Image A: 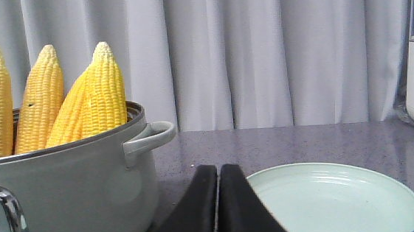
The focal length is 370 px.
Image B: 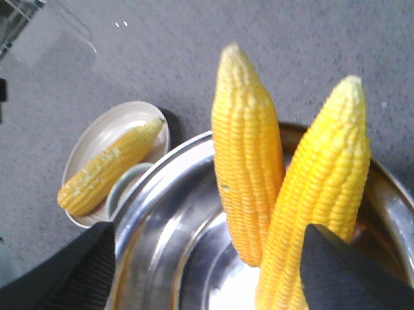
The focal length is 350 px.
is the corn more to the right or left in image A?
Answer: Left.
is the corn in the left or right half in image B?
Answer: Right.
